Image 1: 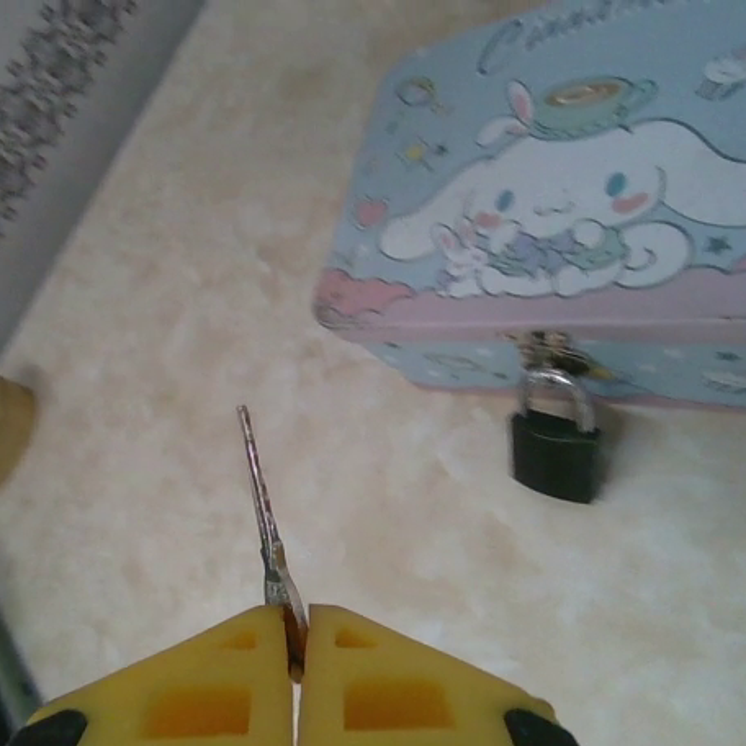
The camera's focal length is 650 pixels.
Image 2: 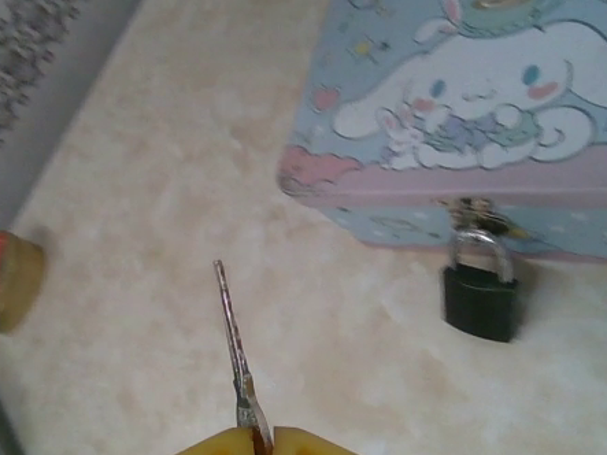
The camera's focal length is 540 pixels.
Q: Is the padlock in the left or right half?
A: Right.
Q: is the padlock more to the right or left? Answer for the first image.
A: Right.
